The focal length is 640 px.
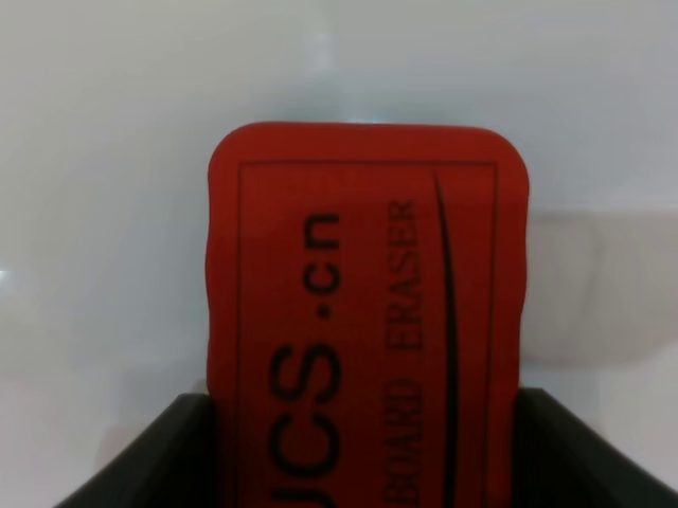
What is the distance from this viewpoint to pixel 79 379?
0.460 feet

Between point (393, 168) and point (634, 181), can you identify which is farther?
point (634, 181)

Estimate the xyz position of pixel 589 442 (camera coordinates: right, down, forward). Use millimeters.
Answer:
(37, 28, 97)

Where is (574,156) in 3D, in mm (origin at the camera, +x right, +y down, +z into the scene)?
(48, -22, 137)

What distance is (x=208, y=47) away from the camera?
0.13 m

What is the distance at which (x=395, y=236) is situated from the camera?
0.11 meters

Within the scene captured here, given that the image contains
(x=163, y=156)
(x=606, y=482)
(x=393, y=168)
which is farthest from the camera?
(x=163, y=156)

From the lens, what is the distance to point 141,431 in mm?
141

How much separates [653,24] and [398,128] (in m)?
0.07

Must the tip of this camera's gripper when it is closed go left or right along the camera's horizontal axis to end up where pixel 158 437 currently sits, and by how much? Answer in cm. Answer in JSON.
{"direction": "left", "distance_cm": 3.3}

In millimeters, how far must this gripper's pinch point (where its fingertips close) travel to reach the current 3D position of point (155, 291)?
52

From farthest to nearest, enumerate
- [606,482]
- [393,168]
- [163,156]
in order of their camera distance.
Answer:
[163,156] > [393,168] > [606,482]

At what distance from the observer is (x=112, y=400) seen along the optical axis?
0.14 m

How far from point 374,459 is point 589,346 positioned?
57mm

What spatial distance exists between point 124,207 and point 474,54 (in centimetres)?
8.0

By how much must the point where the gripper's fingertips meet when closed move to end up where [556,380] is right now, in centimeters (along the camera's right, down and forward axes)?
(4.3, -0.4, 1.7)

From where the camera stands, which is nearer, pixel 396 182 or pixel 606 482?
pixel 606 482

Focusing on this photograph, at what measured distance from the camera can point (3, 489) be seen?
0.14 m

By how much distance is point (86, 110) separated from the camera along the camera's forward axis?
0.444 feet

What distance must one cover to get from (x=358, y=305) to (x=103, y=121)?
0.226 feet

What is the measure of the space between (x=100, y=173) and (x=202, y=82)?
0.095 ft

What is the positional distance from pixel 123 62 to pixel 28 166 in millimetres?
30

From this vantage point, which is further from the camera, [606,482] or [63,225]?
[63,225]

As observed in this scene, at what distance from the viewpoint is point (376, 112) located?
136 millimetres

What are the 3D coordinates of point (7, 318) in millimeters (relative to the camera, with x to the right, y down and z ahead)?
(-72, 13, 139)

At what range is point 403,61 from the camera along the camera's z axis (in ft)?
0.44
